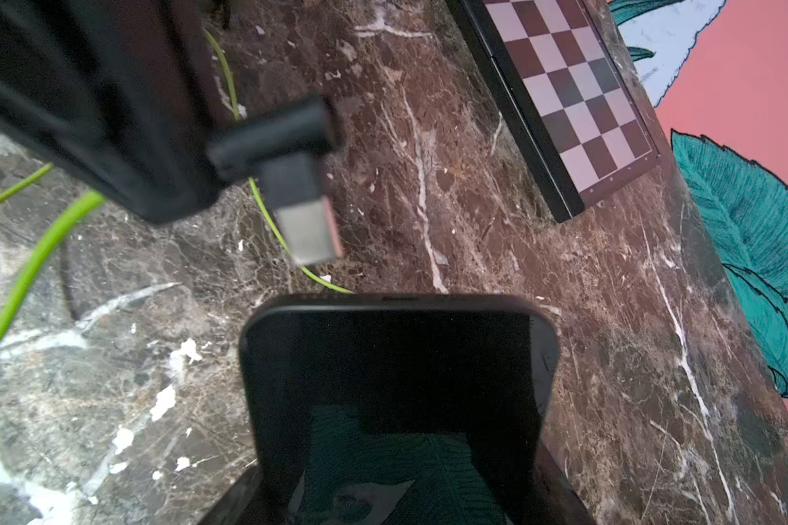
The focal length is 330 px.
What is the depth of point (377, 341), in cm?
6.6
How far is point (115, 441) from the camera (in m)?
0.147
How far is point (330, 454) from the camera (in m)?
0.077
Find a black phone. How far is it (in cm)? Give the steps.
Pixel: (399, 381)
Edge pixels: (253, 437), (539, 437)
Size in pixels = 539 − 253 = 286 px
Actual size ≈ 6.6 cm
Distance = focal length × actual size ÷ size in pixels = 330 × 6.6 ÷ 286 = 7.6 cm
